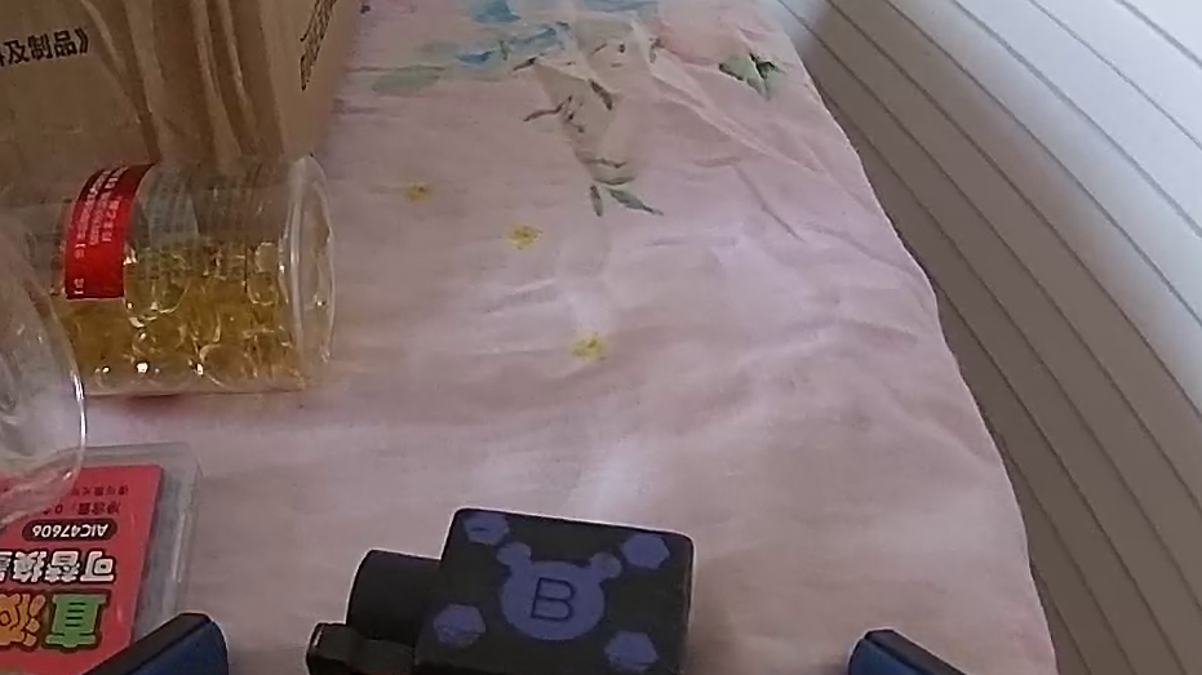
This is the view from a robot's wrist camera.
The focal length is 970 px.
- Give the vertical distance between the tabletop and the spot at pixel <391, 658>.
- 0.8 inches
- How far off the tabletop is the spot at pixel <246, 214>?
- 1.3 inches
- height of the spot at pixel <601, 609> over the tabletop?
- 0.9 inches
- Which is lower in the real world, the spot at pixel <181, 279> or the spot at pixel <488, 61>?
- the spot at pixel <488, 61>
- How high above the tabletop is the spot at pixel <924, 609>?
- 0.0 inches
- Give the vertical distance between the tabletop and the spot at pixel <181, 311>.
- 0.8 inches
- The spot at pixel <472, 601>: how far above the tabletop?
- 0.9 inches
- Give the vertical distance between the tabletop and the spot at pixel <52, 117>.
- 1.8 inches
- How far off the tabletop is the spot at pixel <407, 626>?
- 0.8 inches
